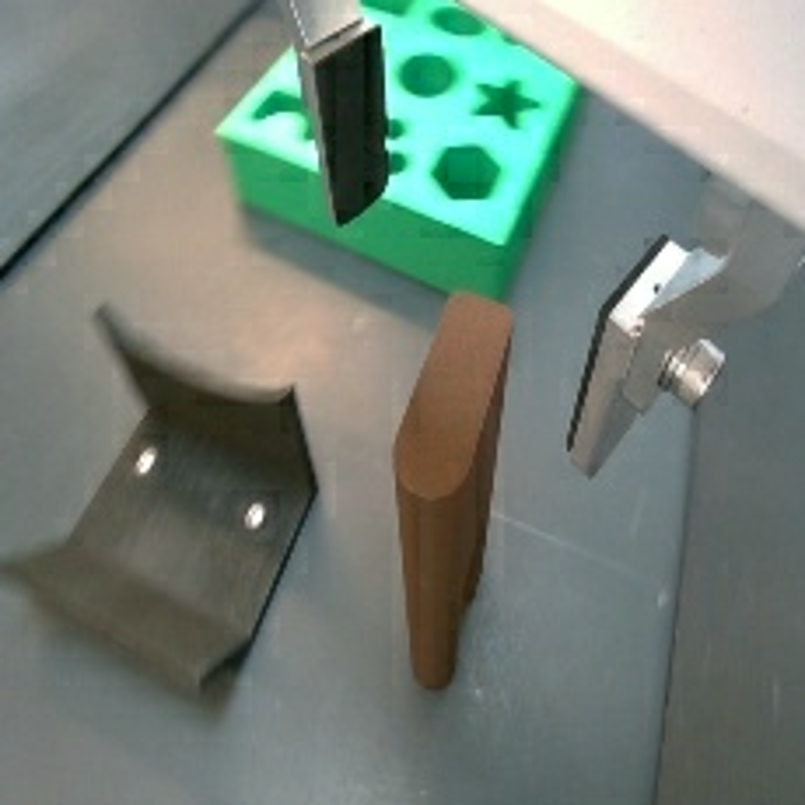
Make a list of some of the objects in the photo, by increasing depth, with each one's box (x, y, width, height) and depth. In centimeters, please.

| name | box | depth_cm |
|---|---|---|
| brown wooden block | [392, 294, 119, 396] | 16.4 |
| dark metal bracket | [7, 308, 308, 382] | 30.0 |

